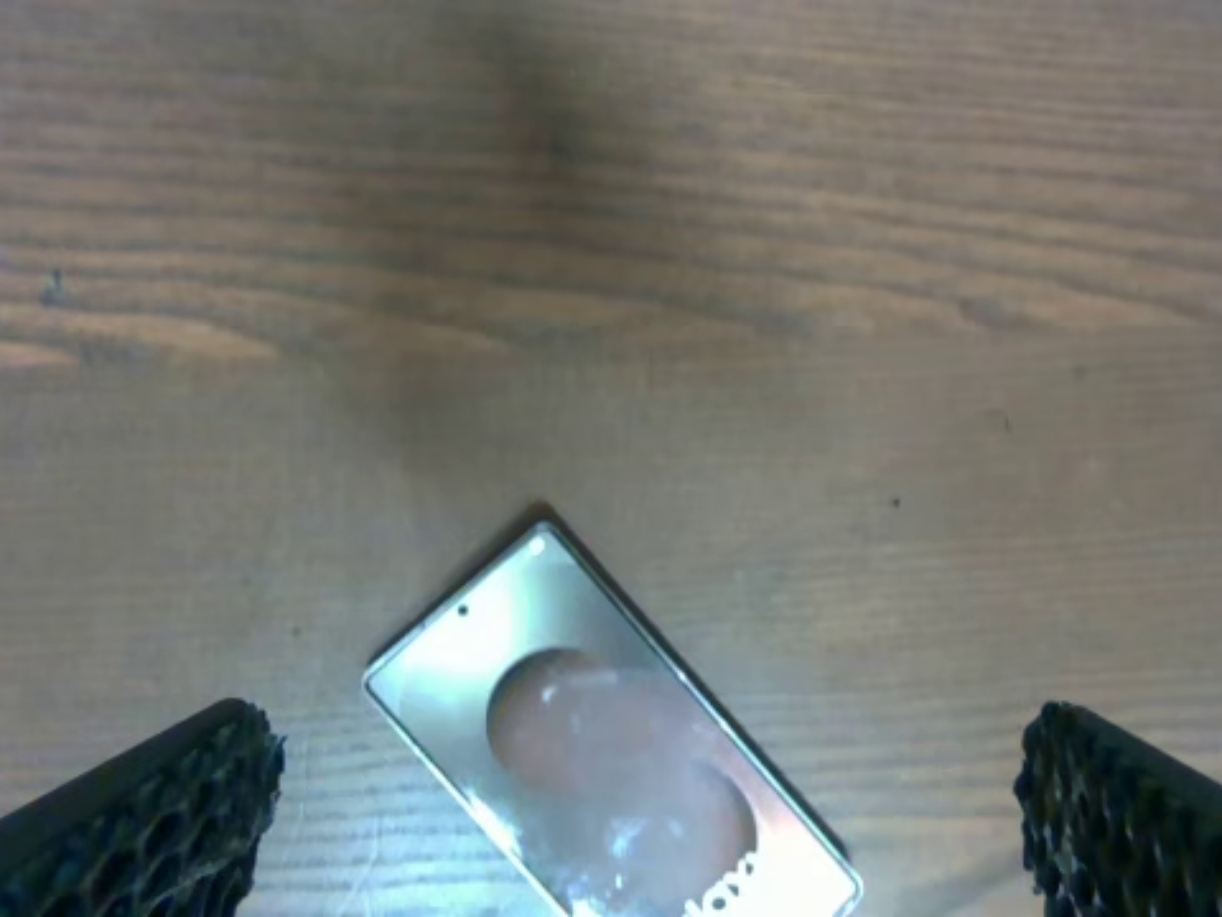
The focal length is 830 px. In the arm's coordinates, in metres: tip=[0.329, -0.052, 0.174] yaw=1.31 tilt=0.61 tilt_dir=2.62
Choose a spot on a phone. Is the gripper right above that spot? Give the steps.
Phone: pixel (533, 689)
Going straight down, the gripper lands at: (555, 636)
Gap right in the picture: about -0.006 m
Gap up in the picture: about -0.016 m
Picture right, in the arm's axes = (cos(yaw), sin(yaw)) = (cos(1.31), sin(1.31)) = (0.258, 0.966)
Picture up, in the arm's axes = (-sin(yaw), cos(yaw)) = (-0.966, 0.258)
Move = gap right * picture right + gap up * picture up = -0.006 * (0.258, 0.966) + (-0.016) * (-0.966, 0.258) = (0.014, -0.010) m
Goal = tip + move = (0.329, -0.052) + (0.014, -0.010) = (0.343, -0.062) m
Distance to move = sqrt(0.014^2 + (-0.010)^2) = 0.017 m
Lined up (within 0.02 m)? 0.017 < 0.02, so yes
